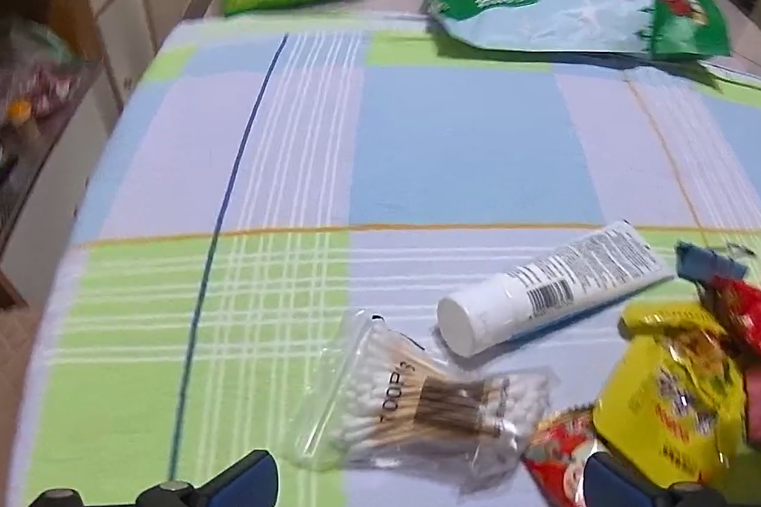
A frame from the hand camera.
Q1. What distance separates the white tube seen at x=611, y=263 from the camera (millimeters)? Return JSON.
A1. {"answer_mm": 264}

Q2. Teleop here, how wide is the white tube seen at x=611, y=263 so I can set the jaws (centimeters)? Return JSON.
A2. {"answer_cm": 2.9}

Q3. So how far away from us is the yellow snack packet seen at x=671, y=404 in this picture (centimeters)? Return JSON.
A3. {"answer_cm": 22.1}

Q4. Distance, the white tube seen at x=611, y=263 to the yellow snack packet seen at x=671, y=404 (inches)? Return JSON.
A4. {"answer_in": 3.2}

